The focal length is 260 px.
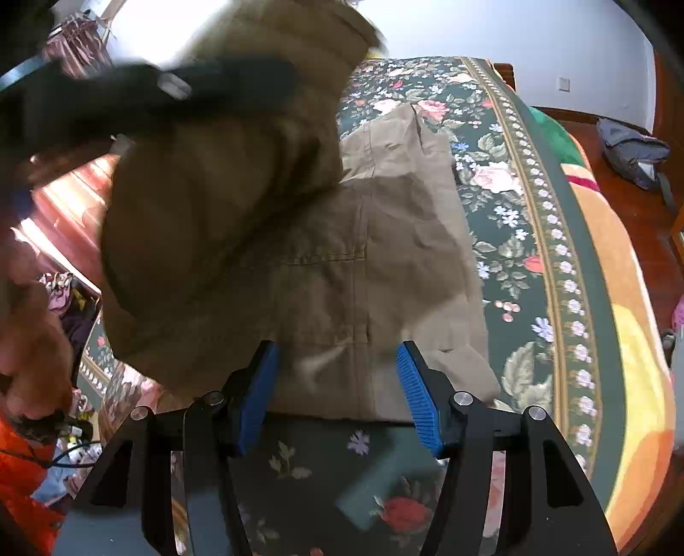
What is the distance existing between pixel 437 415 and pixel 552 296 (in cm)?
15.1

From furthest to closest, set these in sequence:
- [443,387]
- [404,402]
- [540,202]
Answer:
[540,202]
[404,402]
[443,387]

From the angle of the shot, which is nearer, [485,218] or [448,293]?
[448,293]

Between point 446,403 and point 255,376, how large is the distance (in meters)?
0.066

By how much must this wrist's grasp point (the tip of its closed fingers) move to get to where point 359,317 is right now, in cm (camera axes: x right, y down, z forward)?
(1.1, -1.9, 0.4)

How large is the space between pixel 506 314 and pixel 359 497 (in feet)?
0.453

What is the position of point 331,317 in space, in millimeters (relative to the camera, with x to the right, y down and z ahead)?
(-2, 18, 135)

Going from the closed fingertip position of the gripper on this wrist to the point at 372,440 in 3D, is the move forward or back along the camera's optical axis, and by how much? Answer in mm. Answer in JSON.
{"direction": "back", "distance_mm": 30}

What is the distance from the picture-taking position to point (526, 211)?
19.3cm

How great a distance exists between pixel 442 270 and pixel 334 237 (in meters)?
0.069

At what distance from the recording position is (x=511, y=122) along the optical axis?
9.63 inches

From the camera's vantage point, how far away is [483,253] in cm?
18.2

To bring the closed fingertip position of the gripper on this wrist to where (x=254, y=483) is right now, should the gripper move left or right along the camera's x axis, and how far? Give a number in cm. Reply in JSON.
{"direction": "left", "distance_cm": 3.7}

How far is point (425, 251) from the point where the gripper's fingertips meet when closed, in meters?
0.083

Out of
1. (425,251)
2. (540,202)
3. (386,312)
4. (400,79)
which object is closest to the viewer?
(386,312)

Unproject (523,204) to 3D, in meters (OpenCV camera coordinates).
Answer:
(0.181, -0.076, 0.198)

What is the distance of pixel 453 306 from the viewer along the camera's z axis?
5.45 inches

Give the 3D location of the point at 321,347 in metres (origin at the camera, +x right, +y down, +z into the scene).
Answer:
(-0.007, 0.031, 0.126)

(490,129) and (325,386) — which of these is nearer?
(325,386)

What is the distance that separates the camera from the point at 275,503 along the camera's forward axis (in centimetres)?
8.2

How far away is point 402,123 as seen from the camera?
0.254 metres

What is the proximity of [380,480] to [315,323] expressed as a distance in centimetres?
8.3

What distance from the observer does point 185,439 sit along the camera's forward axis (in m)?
0.054

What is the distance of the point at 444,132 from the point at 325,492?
0.374 m

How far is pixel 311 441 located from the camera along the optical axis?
0.330 ft

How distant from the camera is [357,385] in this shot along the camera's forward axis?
0.372 ft

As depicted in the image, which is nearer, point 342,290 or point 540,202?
point 342,290
